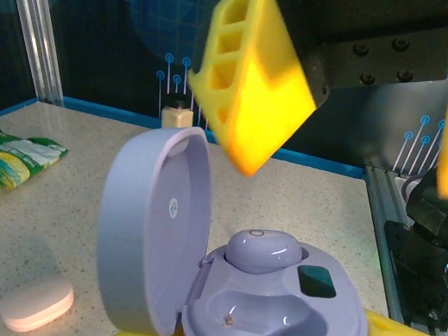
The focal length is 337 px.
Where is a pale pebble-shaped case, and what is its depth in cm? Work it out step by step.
Position in the image: (37, 302)
Endpoints: (27, 283), (47, 323)
Apparent size = sqrt((47 - 27)^2 + (323 - 283)^2) = 45 px
True size ≈ 4.4 cm
Depth = focal length * true size / apparent size = 337 * 4.4 / 45 = 33.0 cm
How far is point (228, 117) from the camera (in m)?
0.103
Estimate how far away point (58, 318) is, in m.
0.322
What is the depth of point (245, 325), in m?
0.074
